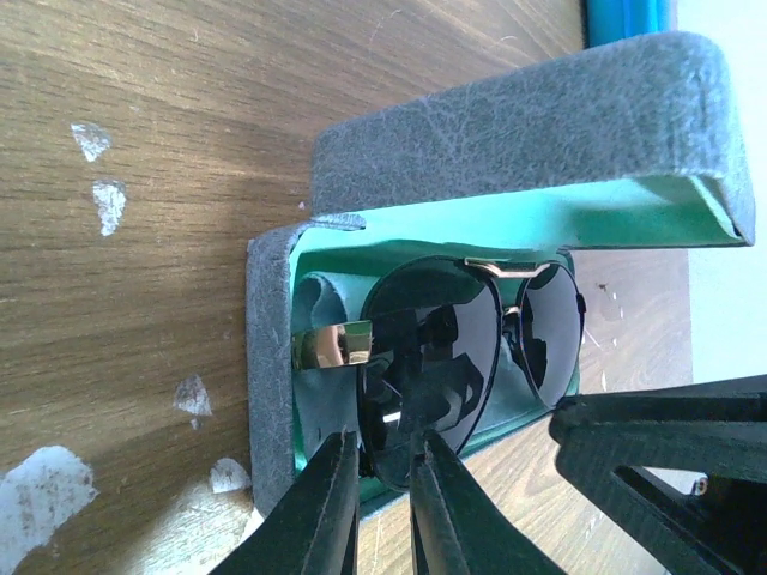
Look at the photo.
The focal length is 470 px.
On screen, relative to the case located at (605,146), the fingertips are lower.
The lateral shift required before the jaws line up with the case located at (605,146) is 25 millimetres to the right.
